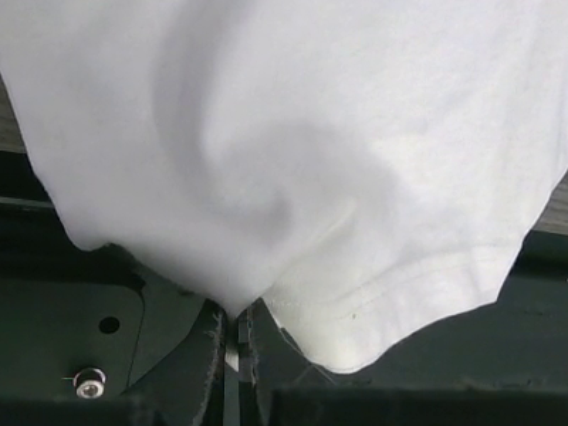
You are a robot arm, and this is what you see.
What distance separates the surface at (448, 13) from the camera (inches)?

Somewhere near 6.3in.

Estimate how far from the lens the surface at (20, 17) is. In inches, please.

The camera is 5.0in from the surface at (20, 17).

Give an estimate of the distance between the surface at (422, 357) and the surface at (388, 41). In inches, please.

About 5.2in apart.

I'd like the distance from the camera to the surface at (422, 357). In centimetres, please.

Looks like 23.0cm.

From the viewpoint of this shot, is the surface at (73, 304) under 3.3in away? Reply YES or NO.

NO

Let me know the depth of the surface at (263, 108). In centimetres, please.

15.1cm from the camera.

